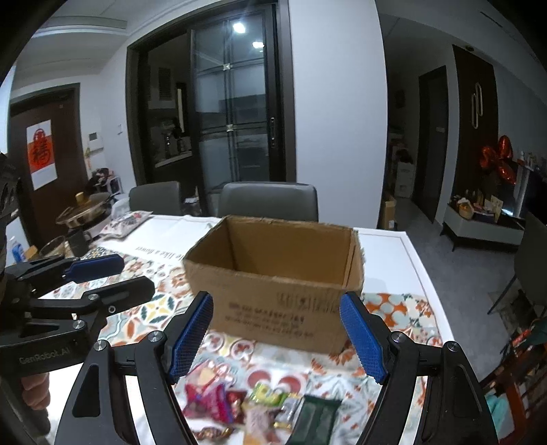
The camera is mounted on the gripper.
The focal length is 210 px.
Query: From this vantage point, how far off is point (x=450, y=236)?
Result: Looks like 1.82 metres.
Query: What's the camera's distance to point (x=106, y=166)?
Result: The depth is 1.70 metres.
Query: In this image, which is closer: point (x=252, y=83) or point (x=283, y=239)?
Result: Point (x=283, y=239), it seems.
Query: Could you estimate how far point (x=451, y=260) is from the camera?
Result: The camera is 1.53 metres from point (x=451, y=260).
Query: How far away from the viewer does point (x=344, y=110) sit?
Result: Roughly 1.09 metres.
